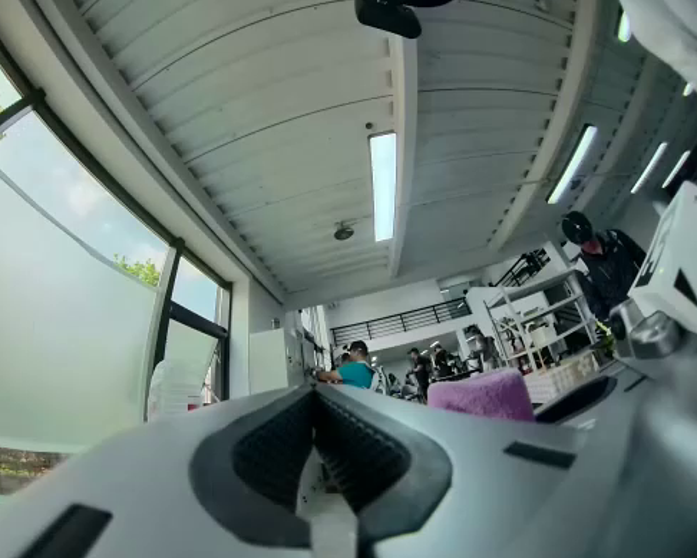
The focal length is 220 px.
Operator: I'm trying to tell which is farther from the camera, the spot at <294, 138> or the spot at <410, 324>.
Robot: the spot at <410, 324>
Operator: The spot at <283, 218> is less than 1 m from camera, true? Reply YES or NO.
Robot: NO
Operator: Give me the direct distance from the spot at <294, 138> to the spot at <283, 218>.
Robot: 0.87 m
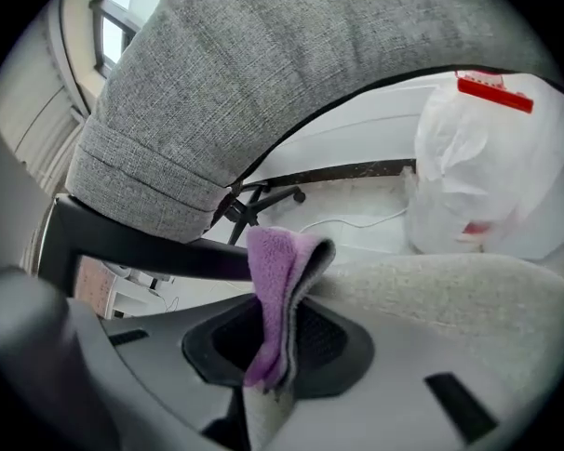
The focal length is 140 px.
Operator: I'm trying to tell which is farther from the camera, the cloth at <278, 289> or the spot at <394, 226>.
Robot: the spot at <394, 226>
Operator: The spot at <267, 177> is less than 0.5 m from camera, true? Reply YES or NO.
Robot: NO
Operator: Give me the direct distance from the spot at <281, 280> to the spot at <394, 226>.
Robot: 0.61 m
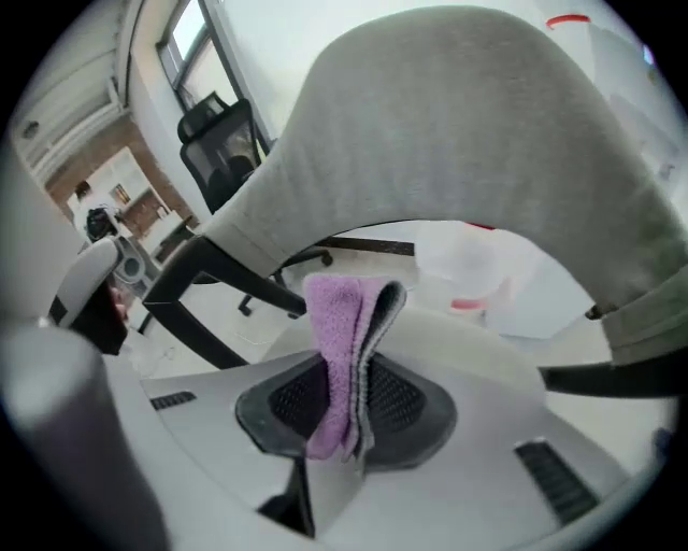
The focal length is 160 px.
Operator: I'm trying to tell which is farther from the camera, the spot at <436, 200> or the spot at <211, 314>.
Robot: the spot at <211, 314>
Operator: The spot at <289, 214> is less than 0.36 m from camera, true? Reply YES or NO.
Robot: YES
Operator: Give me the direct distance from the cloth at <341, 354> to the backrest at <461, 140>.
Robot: 0.21 m
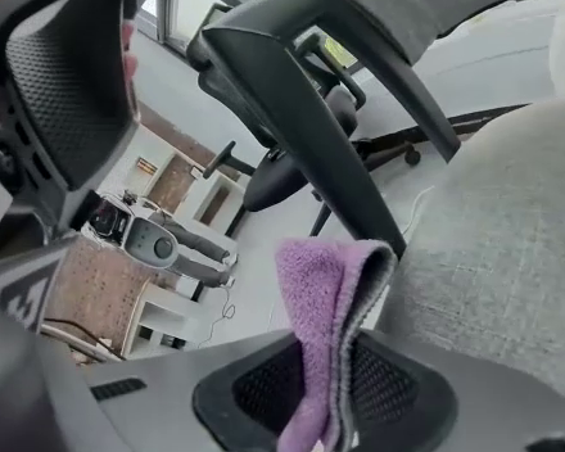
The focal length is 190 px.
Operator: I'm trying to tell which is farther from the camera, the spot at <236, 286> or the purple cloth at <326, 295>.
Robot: the spot at <236, 286>
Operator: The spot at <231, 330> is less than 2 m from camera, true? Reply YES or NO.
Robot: YES
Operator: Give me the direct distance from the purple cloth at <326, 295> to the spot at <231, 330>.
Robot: 1.72 m
